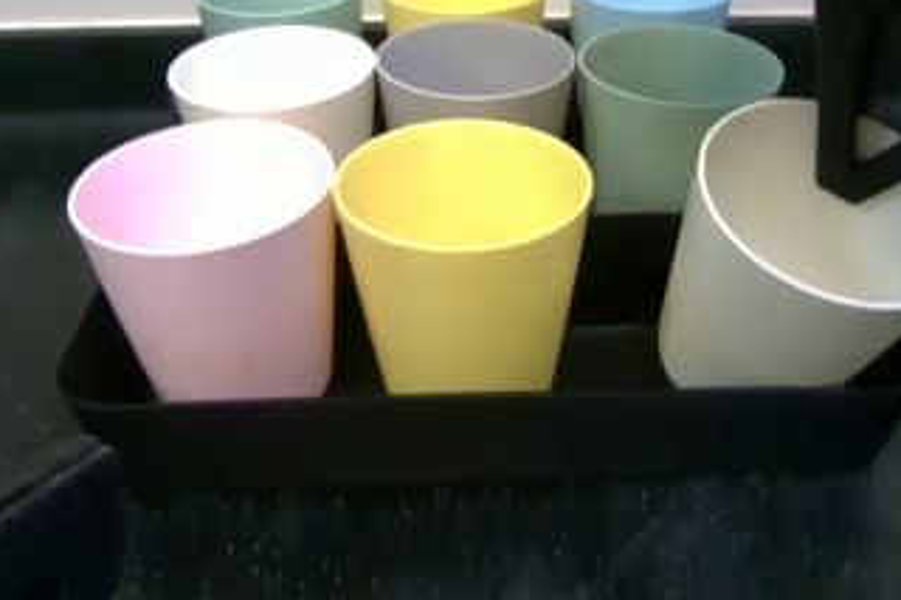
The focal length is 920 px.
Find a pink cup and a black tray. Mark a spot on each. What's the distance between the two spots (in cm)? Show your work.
Pink cup: at (201, 209), depth ≈ 28.9 cm
Black tray: at (620, 426), depth ≈ 26.3 cm
Offset across the image ≈ 14.4 cm
Depth offset = 28.9 - 26.3 = 2.6 cm
Total distance = √(offset across the image² + depth offset²) = √(14.4² + 2.6²) = 14.6 cm
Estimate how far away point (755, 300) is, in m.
0.25
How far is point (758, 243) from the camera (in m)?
0.29
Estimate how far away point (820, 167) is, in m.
0.26
